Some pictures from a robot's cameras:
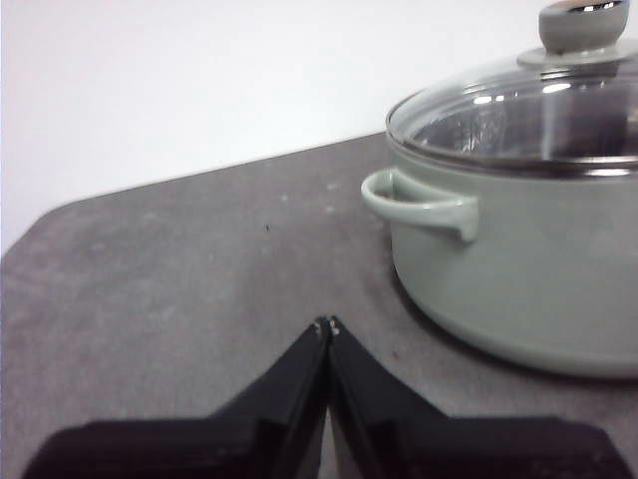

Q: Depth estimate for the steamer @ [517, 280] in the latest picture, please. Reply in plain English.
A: Its depth is about 23.2 centimetres.
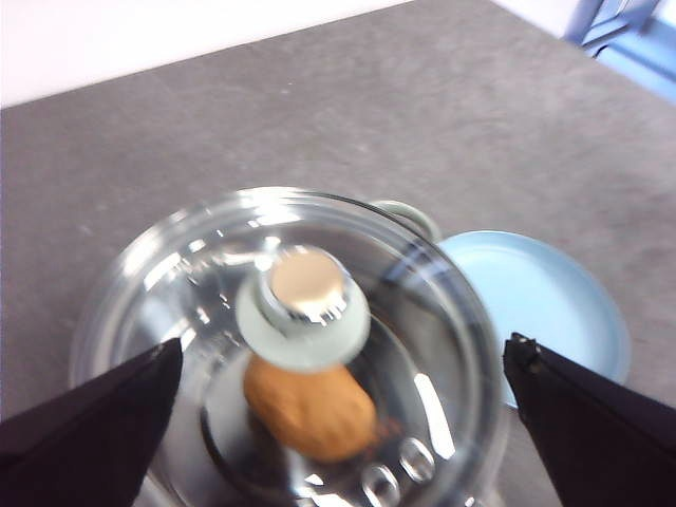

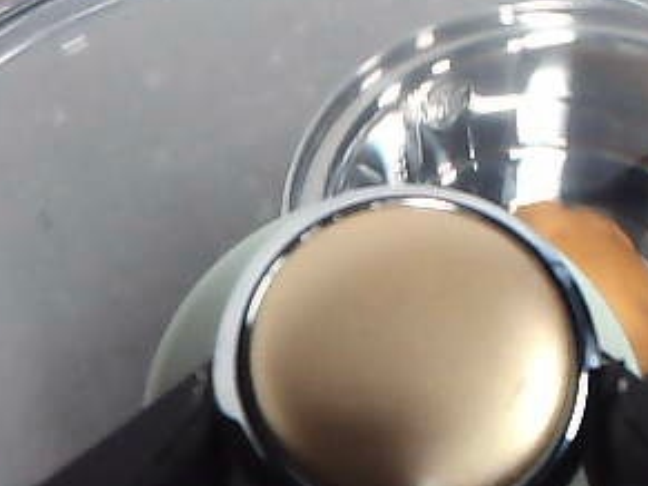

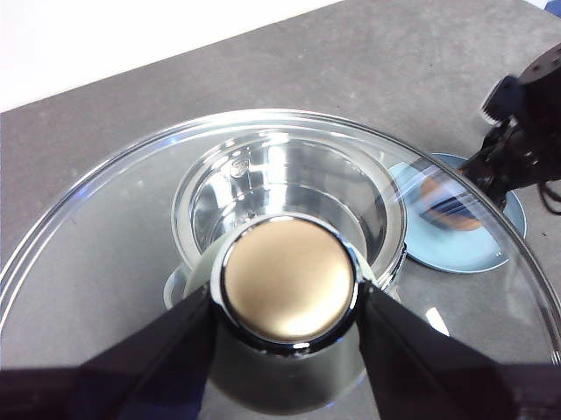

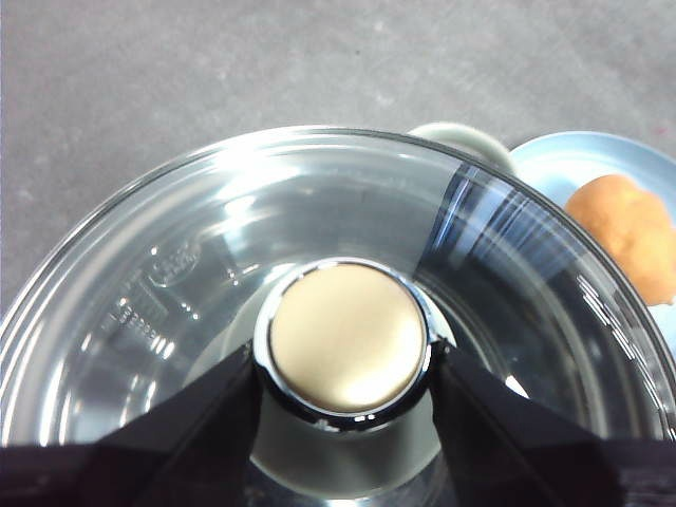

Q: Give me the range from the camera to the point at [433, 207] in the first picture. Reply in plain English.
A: About 22.7 centimetres.
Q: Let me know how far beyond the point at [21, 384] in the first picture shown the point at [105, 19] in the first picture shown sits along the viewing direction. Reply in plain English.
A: My estimate is 28.9 centimetres.
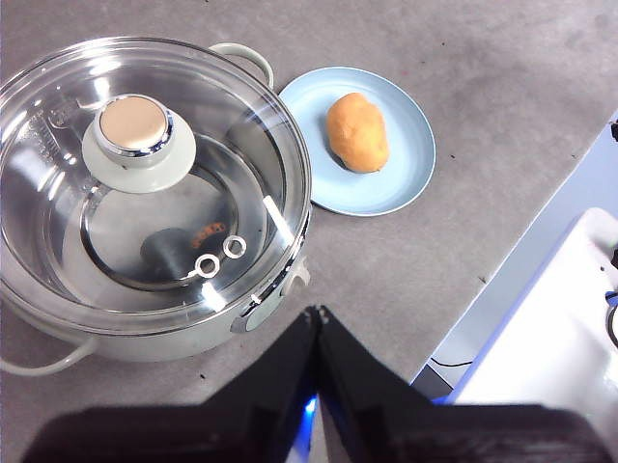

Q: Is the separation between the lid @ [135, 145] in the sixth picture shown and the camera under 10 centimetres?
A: Nope
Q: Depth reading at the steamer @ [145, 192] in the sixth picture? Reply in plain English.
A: The depth is 28.7 centimetres.
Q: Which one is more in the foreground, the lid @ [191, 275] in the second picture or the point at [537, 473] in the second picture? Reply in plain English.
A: It's the lid @ [191, 275] in the second picture.
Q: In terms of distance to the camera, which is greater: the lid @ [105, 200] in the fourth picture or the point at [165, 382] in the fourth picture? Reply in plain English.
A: Probably the lid @ [105, 200] in the fourth picture.
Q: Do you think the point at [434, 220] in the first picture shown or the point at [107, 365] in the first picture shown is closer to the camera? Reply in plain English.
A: The point at [434, 220] in the first picture shown is closer.
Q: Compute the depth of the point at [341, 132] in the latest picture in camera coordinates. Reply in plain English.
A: Its depth is about 47.5 centimetres.
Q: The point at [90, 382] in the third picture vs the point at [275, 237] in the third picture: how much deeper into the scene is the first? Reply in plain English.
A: That's about 42.6 centimetres.
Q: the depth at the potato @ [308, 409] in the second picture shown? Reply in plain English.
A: 29.5 centimetres from the camera.
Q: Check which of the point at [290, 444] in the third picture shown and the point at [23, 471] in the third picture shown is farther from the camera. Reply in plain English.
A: I think the point at [23, 471] in the third picture shown.
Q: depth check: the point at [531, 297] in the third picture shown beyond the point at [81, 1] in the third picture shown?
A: Nope
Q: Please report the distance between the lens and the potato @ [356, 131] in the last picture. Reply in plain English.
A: About 47.0 centimetres from the camera.
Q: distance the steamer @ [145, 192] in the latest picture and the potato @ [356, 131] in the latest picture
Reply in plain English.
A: ~25.3 centimetres
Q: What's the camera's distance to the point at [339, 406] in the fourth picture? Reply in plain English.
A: I'd say 42.4 centimetres.
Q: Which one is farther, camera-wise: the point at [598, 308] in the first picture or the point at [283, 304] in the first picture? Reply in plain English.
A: Farther: the point at [283, 304] in the first picture
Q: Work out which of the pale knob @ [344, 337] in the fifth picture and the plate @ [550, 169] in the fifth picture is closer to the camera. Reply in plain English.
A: the pale knob
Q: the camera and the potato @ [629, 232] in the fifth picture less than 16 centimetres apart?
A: Nope
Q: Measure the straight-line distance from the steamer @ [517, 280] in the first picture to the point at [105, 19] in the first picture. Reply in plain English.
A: Around 66.8 centimetres.
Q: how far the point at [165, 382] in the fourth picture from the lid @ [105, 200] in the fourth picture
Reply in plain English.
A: Estimated: 55.3 centimetres.
